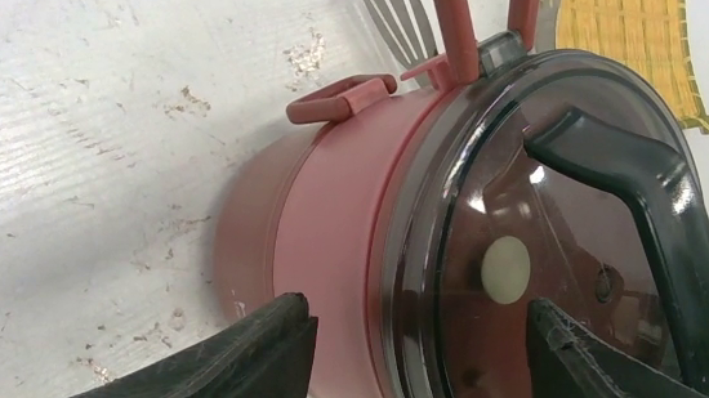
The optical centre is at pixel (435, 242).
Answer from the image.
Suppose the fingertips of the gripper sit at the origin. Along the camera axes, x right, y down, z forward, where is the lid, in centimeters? (3.9, -2.7, 1.4)
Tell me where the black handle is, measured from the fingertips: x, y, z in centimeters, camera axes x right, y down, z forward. (4.9, -3.9, -0.7)
